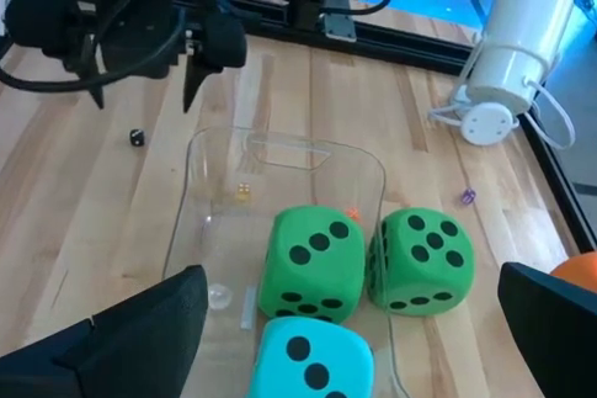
so is the small black die at 136,134 left of the tool tip or what
Write 1 for yes and 0 for no.
1
What do the fingertips have to move, sideways, up/down and forward/back, to reach the teal die at 310,387?
Left by 2.1 cm, down by 13.4 cm, forward by 10.8 cm.
Compared with the jaws, is the green die at 313,272 on the left or the right?
Left.
